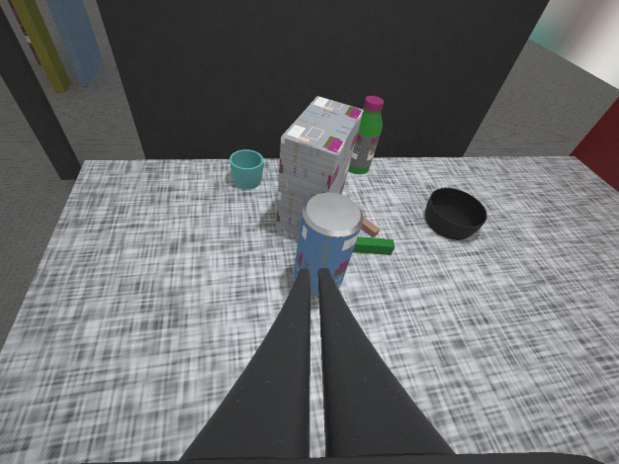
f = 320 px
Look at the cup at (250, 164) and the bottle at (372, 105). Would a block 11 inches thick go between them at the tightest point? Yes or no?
No
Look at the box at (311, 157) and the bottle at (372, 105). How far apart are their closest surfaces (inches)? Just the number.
3
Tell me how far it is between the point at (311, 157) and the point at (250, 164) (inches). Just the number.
8
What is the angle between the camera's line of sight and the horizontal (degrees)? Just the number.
47
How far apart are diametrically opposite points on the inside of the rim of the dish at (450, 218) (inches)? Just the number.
3
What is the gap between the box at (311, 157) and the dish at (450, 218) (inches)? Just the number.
5
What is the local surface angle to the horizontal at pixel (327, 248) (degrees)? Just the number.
90
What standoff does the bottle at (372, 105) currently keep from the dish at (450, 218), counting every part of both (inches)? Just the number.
5
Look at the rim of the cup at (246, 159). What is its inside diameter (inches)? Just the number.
2
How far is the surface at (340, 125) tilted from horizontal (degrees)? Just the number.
0
